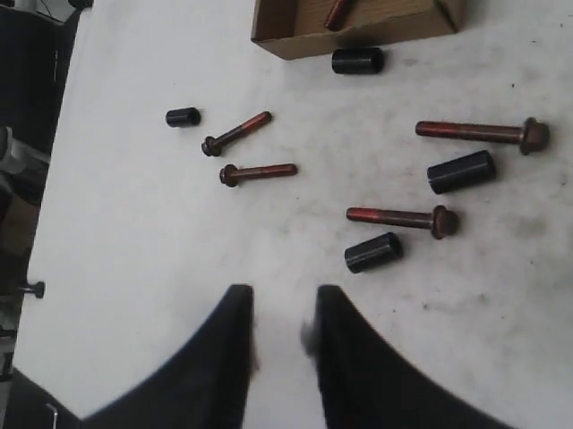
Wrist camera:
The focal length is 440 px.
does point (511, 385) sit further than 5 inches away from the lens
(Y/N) Y
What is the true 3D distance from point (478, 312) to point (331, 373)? 188 millimetres
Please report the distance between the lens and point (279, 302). 337 millimetres
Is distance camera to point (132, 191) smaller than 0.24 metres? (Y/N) N
